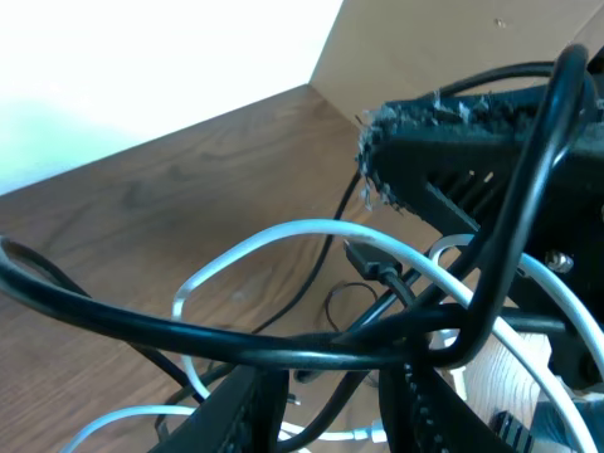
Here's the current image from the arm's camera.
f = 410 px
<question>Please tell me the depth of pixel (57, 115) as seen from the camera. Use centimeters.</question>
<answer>54.4 centimeters</answer>
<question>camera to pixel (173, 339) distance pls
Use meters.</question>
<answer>0.075 meters</answer>
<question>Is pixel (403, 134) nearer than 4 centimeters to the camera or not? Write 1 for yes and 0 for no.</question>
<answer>0</answer>
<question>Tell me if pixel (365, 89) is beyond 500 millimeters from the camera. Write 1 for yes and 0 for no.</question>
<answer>1</answer>
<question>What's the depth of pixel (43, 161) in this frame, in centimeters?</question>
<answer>58.3 centimeters</answer>
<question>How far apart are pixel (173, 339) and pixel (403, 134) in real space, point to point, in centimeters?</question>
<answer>6.8 centimeters</answer>
